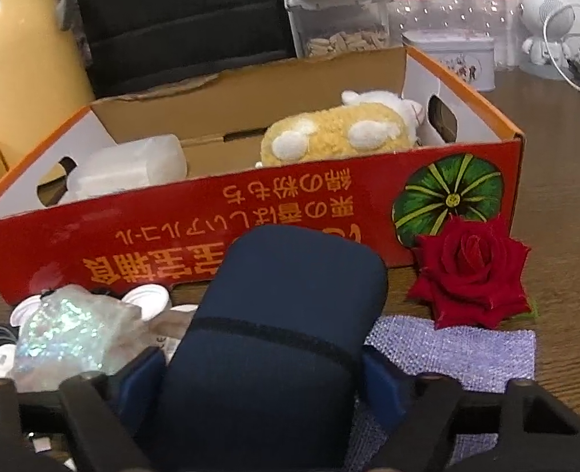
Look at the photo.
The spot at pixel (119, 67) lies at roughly 19.2 inches from the camera.
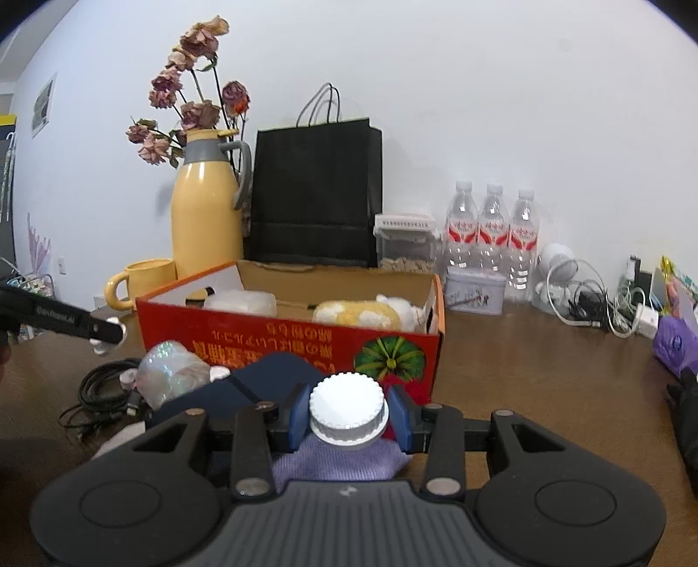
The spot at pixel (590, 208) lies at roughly 19.9 inches from the camera.
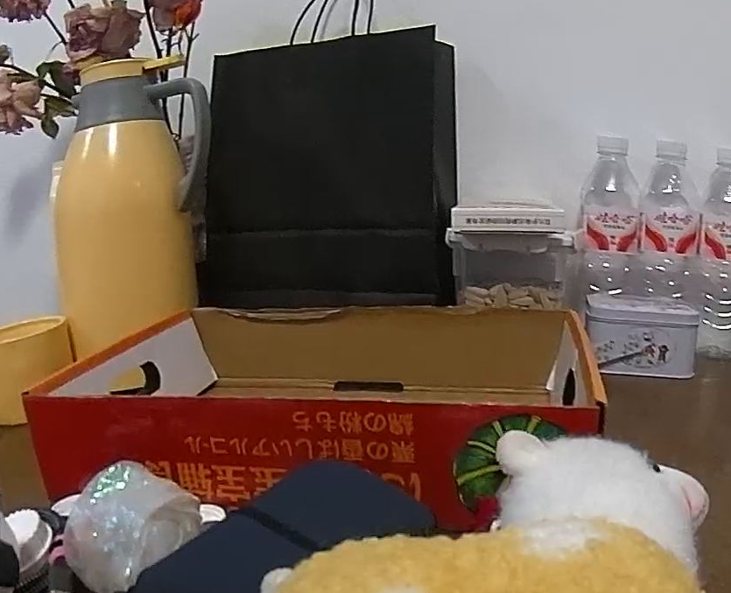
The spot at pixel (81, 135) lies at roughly 22.3 inches from the camera.
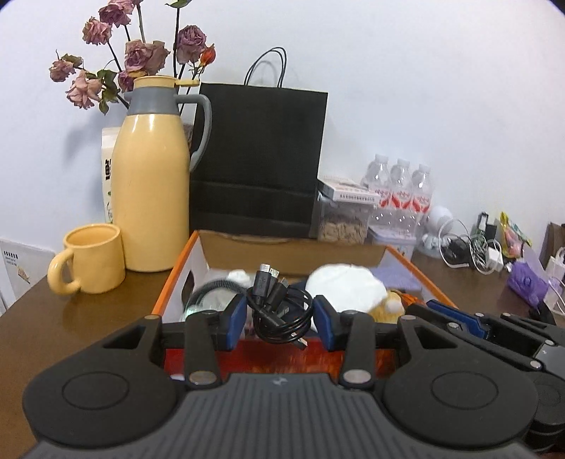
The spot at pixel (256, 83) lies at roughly 20.7 inches from the camera.
